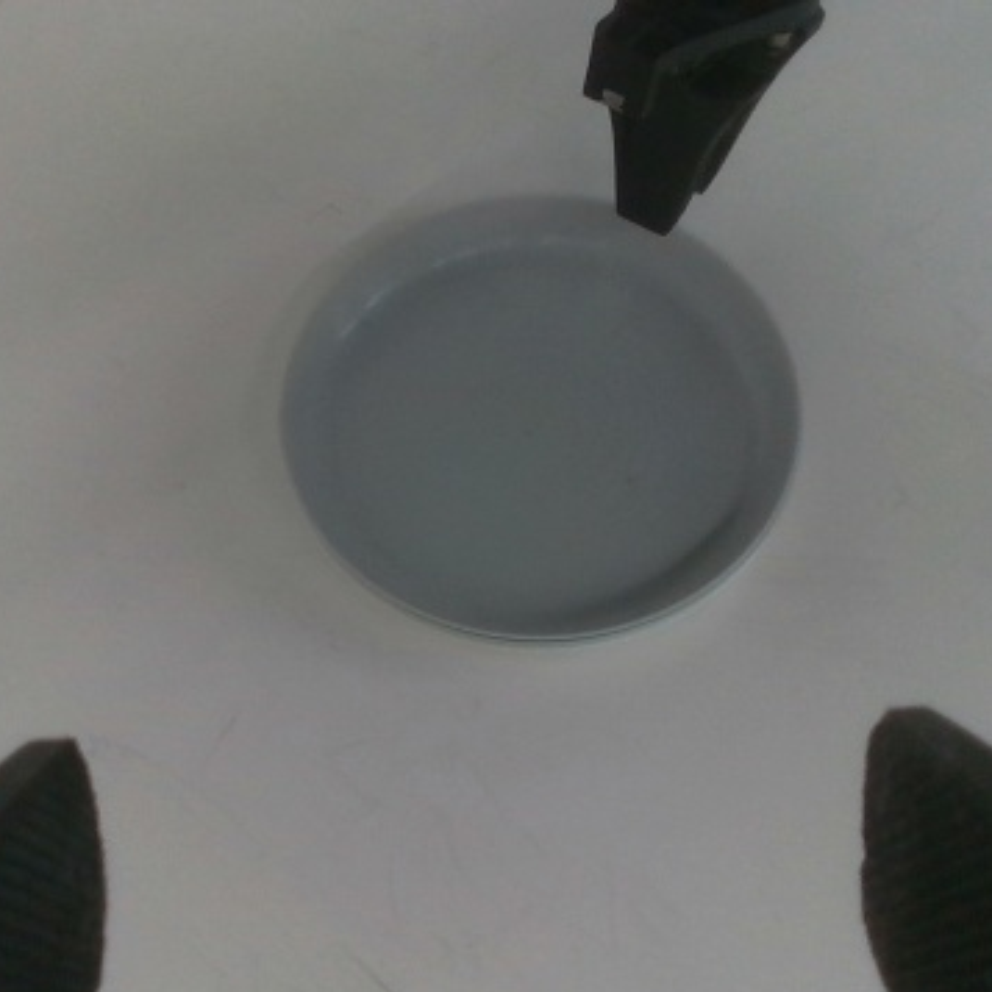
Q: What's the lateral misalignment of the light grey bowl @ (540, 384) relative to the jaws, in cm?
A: right 3.2 centimetres
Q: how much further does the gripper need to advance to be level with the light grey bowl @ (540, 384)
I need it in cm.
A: ~37.3 centimetres
